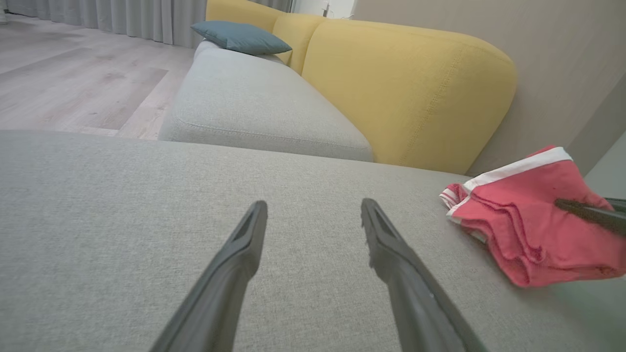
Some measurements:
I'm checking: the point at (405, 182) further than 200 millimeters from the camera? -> Yes
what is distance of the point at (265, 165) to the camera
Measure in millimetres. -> Around 365 millimeters
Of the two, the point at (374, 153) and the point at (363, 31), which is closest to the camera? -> The point at (374, 153)
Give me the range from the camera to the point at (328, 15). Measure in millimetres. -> Around 2015 millimeters
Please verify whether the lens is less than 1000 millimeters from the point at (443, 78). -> Yes
